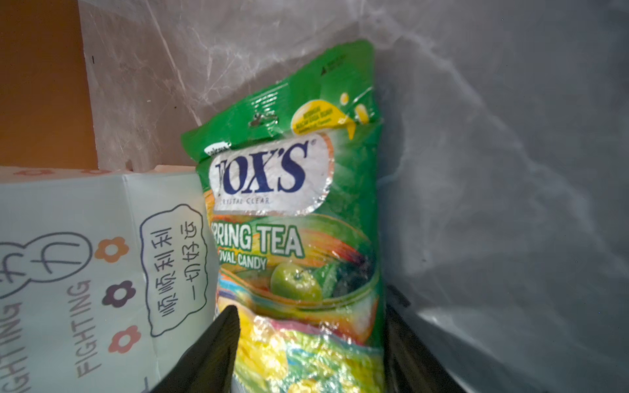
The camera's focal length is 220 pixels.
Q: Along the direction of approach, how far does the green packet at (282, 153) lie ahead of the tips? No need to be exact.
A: 1 inch more.
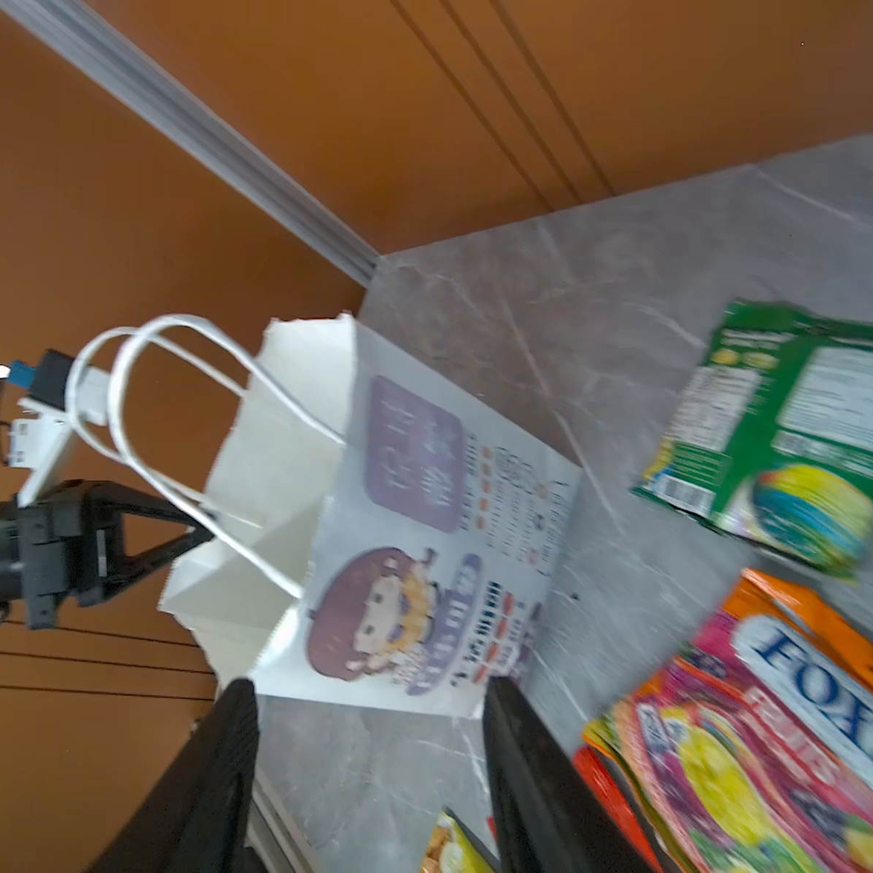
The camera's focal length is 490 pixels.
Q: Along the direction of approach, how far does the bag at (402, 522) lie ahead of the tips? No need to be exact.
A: 6 inches more.
